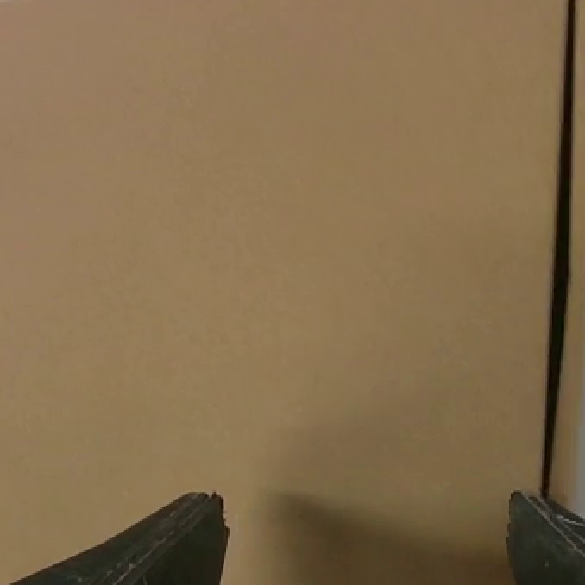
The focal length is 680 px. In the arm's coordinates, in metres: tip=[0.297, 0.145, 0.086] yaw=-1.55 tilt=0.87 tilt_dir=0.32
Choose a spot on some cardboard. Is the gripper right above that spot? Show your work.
Cardboard: at (163, 242)
Going straight down, the gripper lands at: (376, 472)
Gap right in the image: about -0.066 m
Gap up in the image: about 0.059 m
Image right, in the arm's axes = (cos(yaw), sin(yaw)) = (cos(-1.55), sin(-1.55)) = (0.021, -1.000)
Image up, in the arm's axes = (-sin(yaw), cos(yaw)) = (1.000, 0.021)
Move = gap right * image right + gap up * image up = -0.066 * (0.021, -1.000) + 0.059 * (1.000, 0.021) = (0.058, 0.067) m
Target = tip + move = (0.297, 0.145) + (0.058, 0.067) = (0.355, 0.212) m
Length of the move = sqrt(0.058^2 + 0.067^2) = 0.089 m
Lined up (within 0.02 m)? 0.089 >= 0.02, so no
